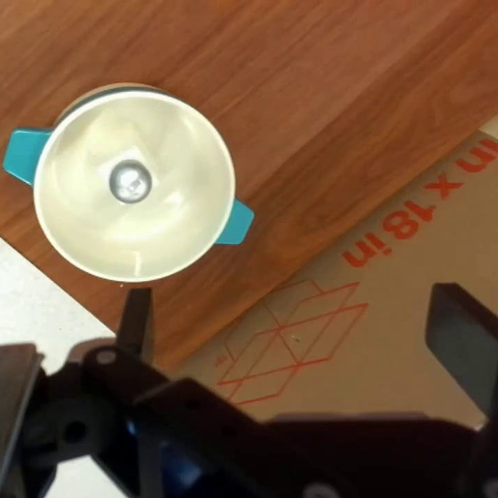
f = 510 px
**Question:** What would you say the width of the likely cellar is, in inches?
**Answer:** 0.9

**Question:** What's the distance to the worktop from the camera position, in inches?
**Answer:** 15.0

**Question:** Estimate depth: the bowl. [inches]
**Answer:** 14.2

